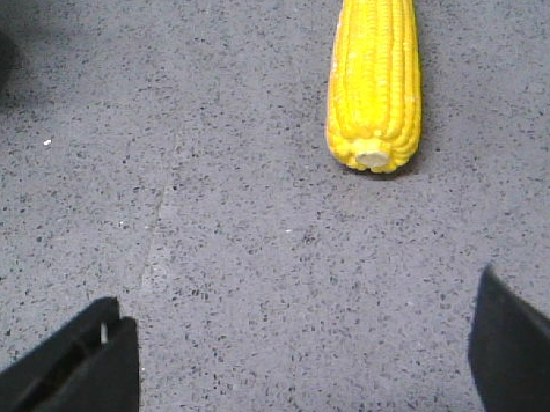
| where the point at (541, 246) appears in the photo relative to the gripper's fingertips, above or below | above |
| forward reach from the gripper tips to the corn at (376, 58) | 21.7 centimetres |
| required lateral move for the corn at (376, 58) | right |
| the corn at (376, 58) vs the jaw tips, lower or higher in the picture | higher |
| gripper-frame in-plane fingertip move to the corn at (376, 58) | 4.3 centimetres to the right, then 2.3 centimetres up |
